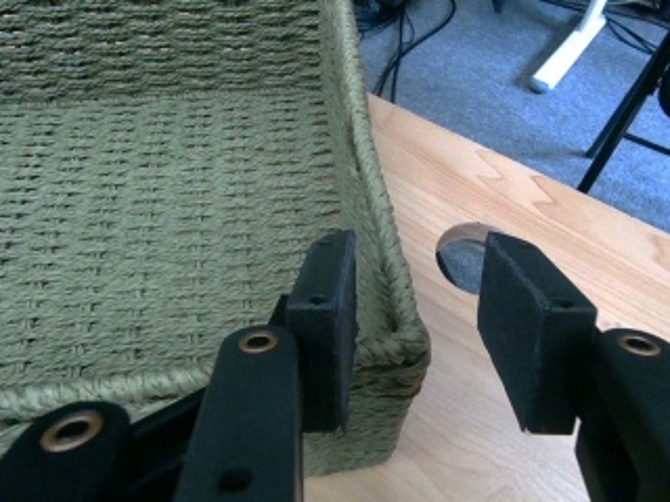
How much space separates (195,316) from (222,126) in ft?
0.46

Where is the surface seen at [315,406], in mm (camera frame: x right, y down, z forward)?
(-3, 27, 79)

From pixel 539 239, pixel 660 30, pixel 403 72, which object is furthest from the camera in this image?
pixel 660 30

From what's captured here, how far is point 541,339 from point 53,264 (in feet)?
0.85

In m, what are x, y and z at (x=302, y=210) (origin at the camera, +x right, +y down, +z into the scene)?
(-0.018, -0.024, 0.269)

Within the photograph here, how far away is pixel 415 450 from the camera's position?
0.648 feet

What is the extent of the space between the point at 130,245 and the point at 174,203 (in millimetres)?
34

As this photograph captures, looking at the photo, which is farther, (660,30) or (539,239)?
(660,30)

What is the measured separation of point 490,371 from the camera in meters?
0.22

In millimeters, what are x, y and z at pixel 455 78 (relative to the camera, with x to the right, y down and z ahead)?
(366, -524, 1349)

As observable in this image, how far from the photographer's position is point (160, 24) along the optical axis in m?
0.29

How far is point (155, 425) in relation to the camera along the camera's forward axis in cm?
6.7

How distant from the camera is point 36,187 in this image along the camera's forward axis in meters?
0.28

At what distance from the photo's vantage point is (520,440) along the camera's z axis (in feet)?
0.65

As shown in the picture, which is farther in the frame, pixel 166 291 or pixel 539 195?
pixel 539 195

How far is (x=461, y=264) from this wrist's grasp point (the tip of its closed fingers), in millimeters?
148

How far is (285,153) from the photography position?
29.5 cm

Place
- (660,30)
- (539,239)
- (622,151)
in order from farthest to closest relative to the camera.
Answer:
(660,30) > (622,151) > (539,239)

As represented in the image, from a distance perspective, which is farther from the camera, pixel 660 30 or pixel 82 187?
pixel 660 30

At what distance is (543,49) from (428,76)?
1.408 ft

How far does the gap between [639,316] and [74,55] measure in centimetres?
37.1

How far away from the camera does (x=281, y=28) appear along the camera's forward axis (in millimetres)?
295

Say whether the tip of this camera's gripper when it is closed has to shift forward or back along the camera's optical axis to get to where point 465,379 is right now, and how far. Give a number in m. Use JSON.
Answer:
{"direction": "forward", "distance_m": 0.103}

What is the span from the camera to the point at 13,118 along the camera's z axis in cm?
32.0

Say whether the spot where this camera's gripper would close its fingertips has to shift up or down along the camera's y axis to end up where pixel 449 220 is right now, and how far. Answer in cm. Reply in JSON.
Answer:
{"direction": "up", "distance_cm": 2.4}

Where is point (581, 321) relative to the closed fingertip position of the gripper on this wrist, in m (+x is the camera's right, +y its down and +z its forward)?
(0.021, 0.005, -0.041)

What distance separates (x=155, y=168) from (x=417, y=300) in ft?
0.59
